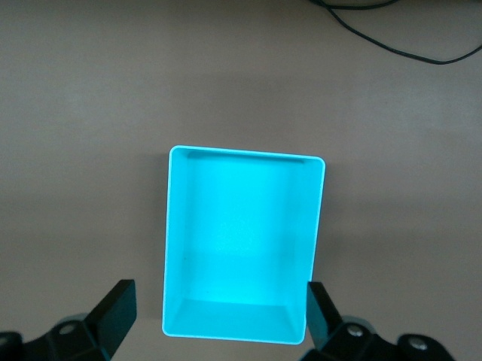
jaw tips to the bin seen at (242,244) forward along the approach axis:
13.9 inches.
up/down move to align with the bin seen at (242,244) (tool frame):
3.7 inches down.
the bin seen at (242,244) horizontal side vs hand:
Right.
